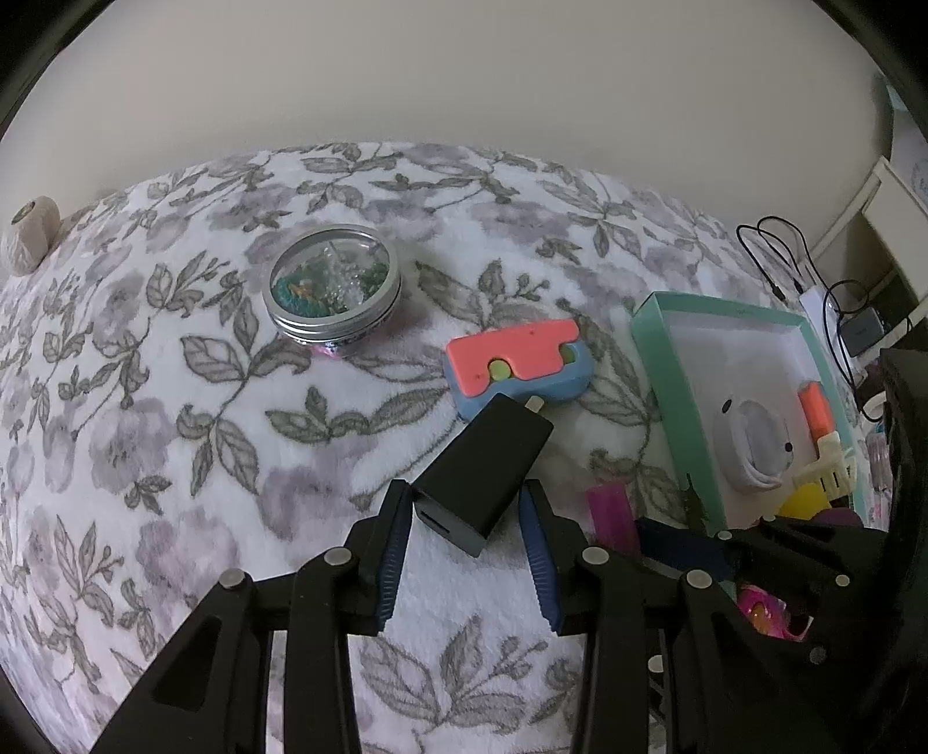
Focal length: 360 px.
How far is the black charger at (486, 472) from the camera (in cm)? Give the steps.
True size ≈ 2.8 cm
Opposite edges: (446, 447), (516, 492)
Size in the image = sqrt((516 - 446)^2 + (492 - 447)^2) = 83 px
Distance from the camera = focal length * true size / size in the image = 360 * 2.8 / 83 = 12.1 cm
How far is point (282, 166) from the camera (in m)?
0.239
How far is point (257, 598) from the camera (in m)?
0.065
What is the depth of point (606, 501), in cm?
14.6
